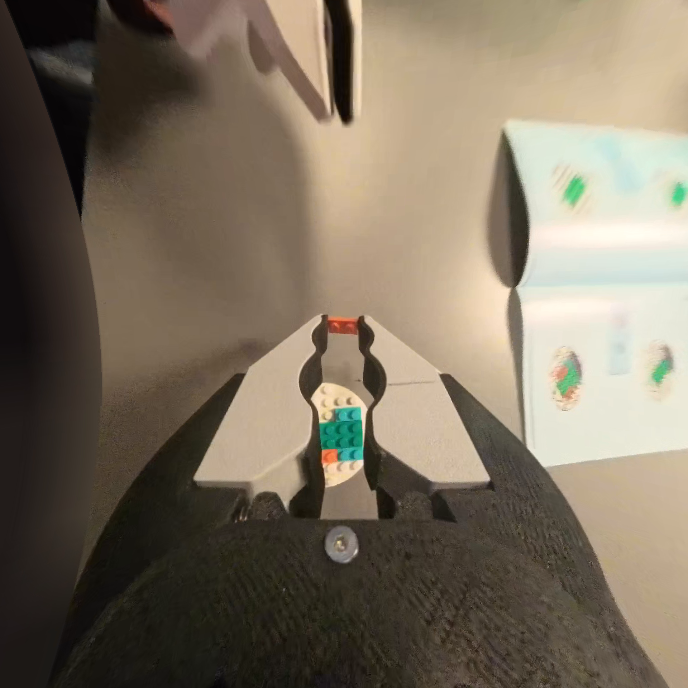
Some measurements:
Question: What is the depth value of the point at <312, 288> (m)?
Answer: 0.184

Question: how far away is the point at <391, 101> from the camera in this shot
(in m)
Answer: 0.195

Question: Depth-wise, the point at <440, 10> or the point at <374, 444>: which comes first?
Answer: point at <374, 444>

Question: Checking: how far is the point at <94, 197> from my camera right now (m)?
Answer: 0.167

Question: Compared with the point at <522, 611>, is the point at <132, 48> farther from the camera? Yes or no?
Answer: yes

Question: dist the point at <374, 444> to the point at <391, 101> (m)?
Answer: 0.226

